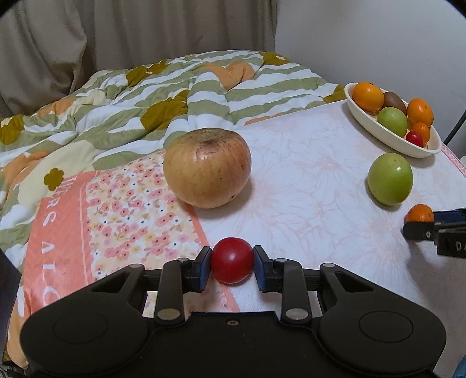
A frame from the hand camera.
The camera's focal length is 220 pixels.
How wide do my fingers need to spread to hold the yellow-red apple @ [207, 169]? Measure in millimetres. about 68 mm
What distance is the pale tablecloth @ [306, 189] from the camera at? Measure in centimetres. about 20.6 cm
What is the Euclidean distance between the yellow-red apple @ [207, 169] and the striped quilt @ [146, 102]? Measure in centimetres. about 65.9 cm
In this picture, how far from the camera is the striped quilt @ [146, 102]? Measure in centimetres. about 65.0 cm
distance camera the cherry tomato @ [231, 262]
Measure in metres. about 0.136 m
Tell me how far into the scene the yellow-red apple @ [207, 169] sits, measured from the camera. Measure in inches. about 5.9 in
